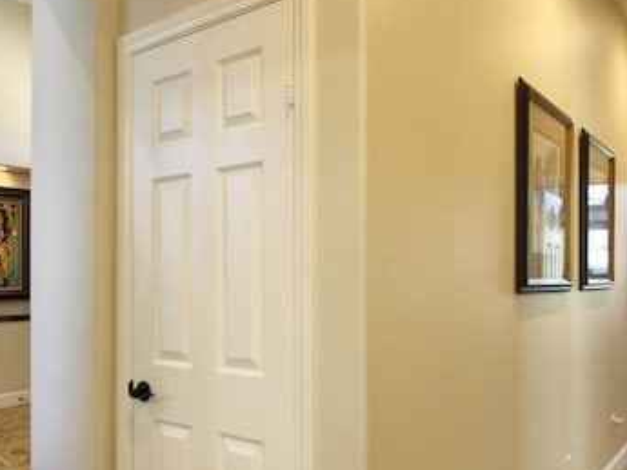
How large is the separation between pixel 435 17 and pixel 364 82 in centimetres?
49

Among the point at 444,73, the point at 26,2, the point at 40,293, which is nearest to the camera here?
the point at 444,73

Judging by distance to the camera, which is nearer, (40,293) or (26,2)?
(40,293)

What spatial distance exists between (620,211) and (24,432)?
182 inches

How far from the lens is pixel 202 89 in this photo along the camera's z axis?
1821mm

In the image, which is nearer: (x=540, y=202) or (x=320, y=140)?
(x=320, y=140)

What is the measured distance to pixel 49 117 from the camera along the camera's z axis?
2.20 metres

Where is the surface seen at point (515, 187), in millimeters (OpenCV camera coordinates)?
(754, -173, 2290)

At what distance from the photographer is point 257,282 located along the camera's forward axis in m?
1.64

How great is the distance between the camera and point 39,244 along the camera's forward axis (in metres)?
2.21

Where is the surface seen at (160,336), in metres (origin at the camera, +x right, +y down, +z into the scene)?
(-0.47, 0.32, 1.90)

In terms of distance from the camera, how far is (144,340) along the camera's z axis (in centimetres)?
194

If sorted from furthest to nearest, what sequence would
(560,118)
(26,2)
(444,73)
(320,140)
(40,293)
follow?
1. (26,2)
2. (560,118)
3. (40,293)
4. (444,73)
5. (320,140)

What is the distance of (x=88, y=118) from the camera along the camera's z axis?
207cm

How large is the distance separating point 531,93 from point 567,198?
0.66 meters

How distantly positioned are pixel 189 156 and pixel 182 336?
1.74 ft

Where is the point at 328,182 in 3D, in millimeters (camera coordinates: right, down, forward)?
(37, -124, 1500)

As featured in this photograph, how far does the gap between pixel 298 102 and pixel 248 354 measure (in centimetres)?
67

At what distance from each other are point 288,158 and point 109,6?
3.15 feet

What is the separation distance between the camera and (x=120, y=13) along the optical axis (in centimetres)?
210

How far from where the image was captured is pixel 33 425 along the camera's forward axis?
222 cm

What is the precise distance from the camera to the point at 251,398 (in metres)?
1.63

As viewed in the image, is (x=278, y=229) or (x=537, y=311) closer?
(x=278, y=229)
